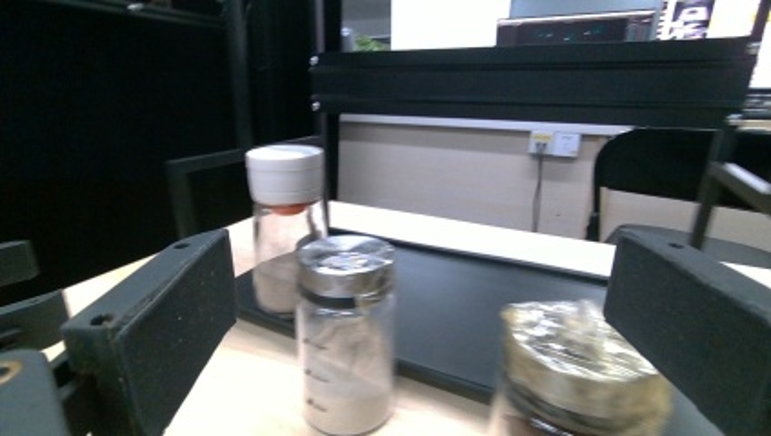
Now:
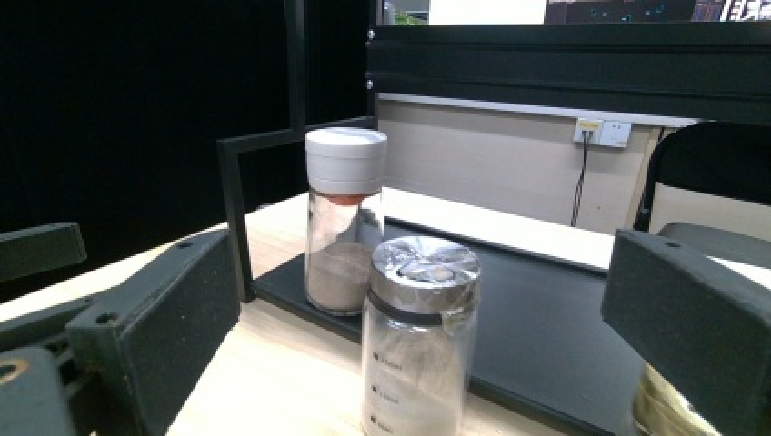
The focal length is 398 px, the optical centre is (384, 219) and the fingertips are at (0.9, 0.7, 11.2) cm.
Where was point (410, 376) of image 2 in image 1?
[344, 362]
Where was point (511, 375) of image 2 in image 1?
[444, 358]
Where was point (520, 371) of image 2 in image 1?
[453, 354]
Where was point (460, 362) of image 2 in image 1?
[383, 341]
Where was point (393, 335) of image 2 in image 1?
[329, 326]
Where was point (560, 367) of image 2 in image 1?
[492, 348]
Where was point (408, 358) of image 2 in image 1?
[342, 346]
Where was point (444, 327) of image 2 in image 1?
[360, 309]
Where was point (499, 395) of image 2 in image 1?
[429, 375]
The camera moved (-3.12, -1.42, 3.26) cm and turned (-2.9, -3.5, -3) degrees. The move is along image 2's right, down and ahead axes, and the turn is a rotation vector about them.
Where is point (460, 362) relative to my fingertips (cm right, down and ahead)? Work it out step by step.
Match in image 1: (383, 341)
Lens distortion: small
With the camera's turn undone = (383, 341) rotated by (2.9, 3.5, 3) degrees = (401, 320)
Disparity in x = 401 - 460 = -59 px
Pixels from centre = 401 - 384 = 17 px
Depth = (focal length · move right - pixels from centre · move ahead) / disparity = (398 · (-3.12) - 17 · 3.26) / (-59) = (-1241.76 - 55.42) / (-59) = -1297.18 / (-59) = 22.0 cm
Right of the camera = (x - centre x) · depth / focal length = (460 - 384) · 22.0 / 398 = 4.2 cm
Down from the camera = (y - centre y) · depth / focal length = (362 - 219) · 22.0 / 398 = 7.9 cm
From the fingertips = (right, down, depth) - fingertips = (4.2, 7.9, 22.0) - (0.9, 0.7, 11.2) = (3.3, 7.2, 10.8) cm
Between the fingers? no
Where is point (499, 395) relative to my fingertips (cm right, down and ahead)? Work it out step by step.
Match in image 1: (429, 375)
Lens distortion: small
With the camera's turn undone = (429, 375) rotated by (2.9, 3.5, 3) degrees = (445, 356)
Disparity in x = 445 - 499 = -54 px
Pixels from centre = 445 - 384 = 61 px
Depth = (focal length · move right - pixels from centre · move ahead) / disparity = (398 · (-3.12) - 61 · 3.26) / (-54) = (-1241.76 - 198.86) / (-54) = -1440.62 / (-54) = 26.7 cm
Right of the camera = (x - centre x) · depth / focal length = (499 - 384) · 26.7 / 398 = 7.7 cm
Down from the camera = (y - centre y) · depth / focal length = (395 - 219) · 26.7 / 398 = 11.8 cm
From the fingertips = (right, down, depth) - fingertips = (7.7, 11.8, 26.7) - (0.9, 0.7, 11.2) = (6.8, 11.1, 15.5) cm
Between the fingers? no
